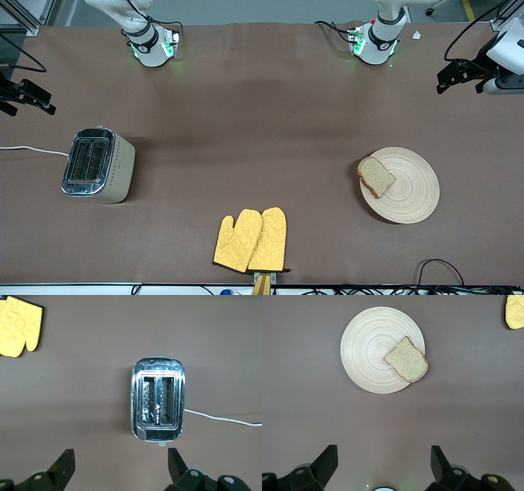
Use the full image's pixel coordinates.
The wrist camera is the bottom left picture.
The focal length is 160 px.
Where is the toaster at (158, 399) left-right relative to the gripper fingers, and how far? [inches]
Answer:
Right by 3.5 inches.
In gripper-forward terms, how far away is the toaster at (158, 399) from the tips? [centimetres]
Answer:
29.4 centimetres.
